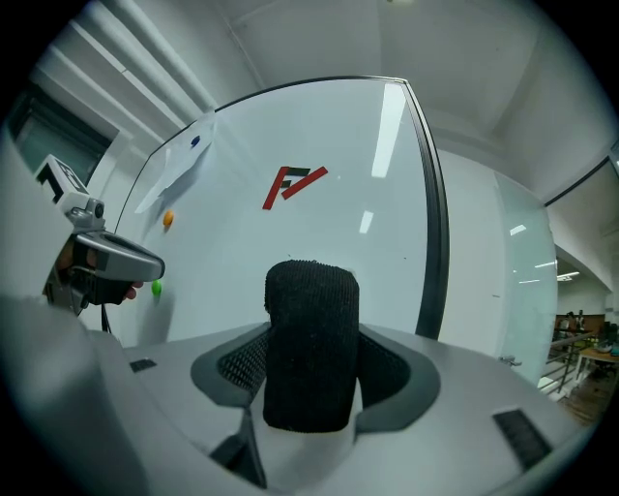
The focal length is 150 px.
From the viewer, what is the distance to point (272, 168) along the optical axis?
160 mm

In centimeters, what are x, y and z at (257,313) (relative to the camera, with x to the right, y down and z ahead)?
(-4.8, 5.7, 11.9)

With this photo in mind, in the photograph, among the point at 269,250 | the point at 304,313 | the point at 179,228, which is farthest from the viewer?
the point at 179,228

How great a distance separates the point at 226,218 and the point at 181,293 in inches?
4.57

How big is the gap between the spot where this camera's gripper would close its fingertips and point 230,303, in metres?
0.07

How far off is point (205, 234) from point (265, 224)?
8.9cm

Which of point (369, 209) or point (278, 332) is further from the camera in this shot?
point (369, 209)

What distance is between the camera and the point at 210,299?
0.441 feet

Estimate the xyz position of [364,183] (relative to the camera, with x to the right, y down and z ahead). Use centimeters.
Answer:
(4.9, -6.2, 12.7)

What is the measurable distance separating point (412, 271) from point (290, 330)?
0.10 meters

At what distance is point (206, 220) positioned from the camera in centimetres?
16.6

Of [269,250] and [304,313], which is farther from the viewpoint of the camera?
[269,250]

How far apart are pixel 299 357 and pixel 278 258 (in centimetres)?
8.1

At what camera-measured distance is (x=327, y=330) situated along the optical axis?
83 mm

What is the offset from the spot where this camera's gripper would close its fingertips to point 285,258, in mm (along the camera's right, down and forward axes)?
(-16, -45, 20)

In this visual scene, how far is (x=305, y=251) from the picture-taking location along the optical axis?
124 mm

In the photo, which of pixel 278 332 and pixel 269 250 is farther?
pixel 269 250

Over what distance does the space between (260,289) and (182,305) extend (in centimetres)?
12.6

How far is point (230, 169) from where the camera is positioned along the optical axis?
0.595 feet

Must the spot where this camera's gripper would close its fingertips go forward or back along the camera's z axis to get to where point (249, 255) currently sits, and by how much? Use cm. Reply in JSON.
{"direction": "forward", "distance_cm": 2.9}

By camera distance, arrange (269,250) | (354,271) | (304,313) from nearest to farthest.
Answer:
(304,313) < (354,271) < (269,250)

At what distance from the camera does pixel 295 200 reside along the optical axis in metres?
0.14

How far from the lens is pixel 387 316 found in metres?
0.10

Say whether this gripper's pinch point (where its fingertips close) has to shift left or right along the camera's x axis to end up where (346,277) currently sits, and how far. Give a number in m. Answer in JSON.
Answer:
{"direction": "right", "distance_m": 0.032}

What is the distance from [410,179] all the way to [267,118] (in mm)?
252

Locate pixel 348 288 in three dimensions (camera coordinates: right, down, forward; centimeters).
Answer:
(2.6, 2.7, 9.9)

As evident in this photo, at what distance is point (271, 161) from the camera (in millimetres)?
164
